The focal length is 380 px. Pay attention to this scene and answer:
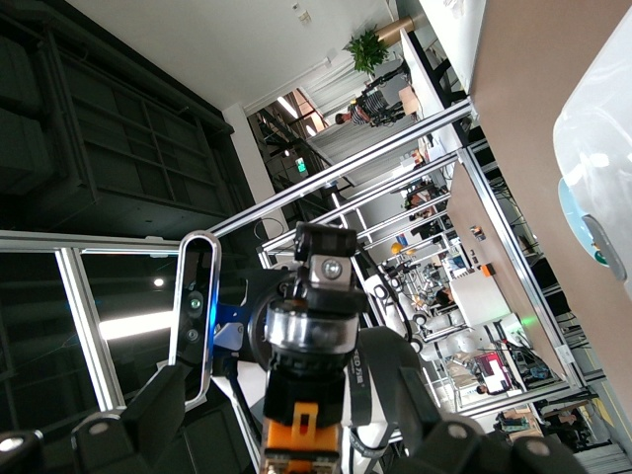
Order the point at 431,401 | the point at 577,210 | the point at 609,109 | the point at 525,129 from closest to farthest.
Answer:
the point at 431,401 < the point at 609,109 < the point at 577,210 < the point at 525,129

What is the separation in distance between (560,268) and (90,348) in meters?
1.288

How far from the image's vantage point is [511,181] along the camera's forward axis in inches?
46.25

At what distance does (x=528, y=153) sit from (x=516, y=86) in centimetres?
18.2

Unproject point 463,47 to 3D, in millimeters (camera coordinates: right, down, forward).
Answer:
(400, -525, 1044)

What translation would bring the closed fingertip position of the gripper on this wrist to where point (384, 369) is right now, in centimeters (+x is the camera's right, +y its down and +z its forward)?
(6.6, 5.0, 15.6)

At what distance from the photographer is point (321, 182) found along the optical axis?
1406 mm

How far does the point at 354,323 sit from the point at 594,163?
0.258 meters

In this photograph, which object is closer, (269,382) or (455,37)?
(269,382)

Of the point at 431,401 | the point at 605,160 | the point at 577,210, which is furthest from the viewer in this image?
the point at 577,210

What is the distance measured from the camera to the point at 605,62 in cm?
23.3

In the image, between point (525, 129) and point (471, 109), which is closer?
point (525, 129)

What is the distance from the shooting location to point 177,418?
143 millimetres

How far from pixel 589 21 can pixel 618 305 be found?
58.1 cm

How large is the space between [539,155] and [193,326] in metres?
0.862

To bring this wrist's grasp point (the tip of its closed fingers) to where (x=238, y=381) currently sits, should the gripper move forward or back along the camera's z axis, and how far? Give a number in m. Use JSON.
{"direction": "forward", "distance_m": 0.108}

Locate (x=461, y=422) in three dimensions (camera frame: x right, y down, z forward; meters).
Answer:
(0.040, 0.052, 0.107)

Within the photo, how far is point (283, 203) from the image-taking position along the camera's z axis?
1.464 metres

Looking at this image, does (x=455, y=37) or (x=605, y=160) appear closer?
(x=605, y=160)

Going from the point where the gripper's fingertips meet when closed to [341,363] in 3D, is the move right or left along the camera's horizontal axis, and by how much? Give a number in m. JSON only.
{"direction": "right", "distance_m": 0.019}

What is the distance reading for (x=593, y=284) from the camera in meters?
0.867

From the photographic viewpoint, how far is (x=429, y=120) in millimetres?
1300

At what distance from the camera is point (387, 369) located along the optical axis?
0.319 meters

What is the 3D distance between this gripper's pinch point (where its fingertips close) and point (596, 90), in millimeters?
264

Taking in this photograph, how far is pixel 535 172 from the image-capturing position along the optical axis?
0.920 meters

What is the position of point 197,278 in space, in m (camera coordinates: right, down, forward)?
(-0.083, 0.028, 0.262)

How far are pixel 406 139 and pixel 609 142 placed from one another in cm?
110.5
